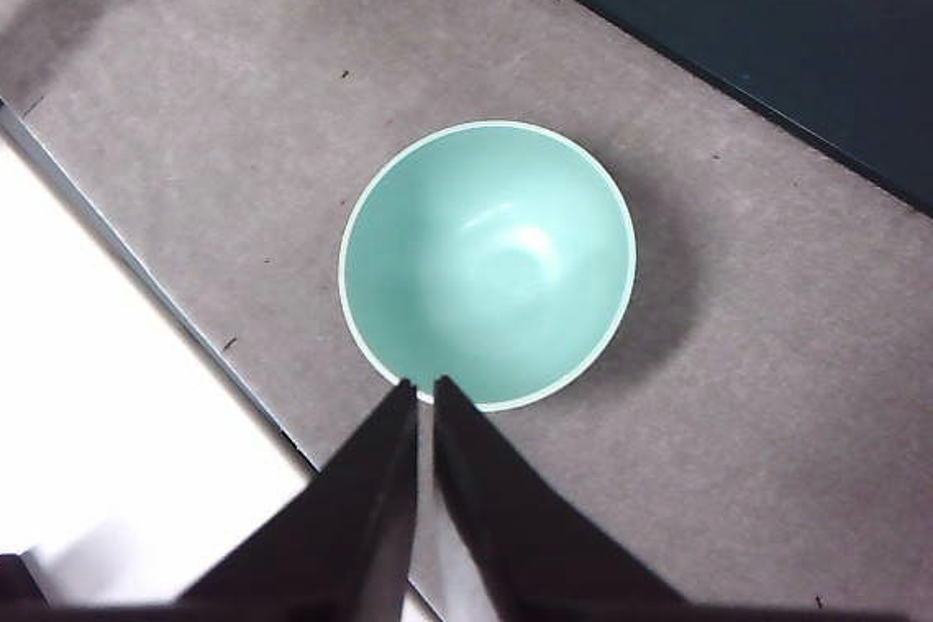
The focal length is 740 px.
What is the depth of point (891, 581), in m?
0.26
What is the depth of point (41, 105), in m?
0.46
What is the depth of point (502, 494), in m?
0.08
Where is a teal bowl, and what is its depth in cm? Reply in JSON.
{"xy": [486, 253], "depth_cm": 34.3}
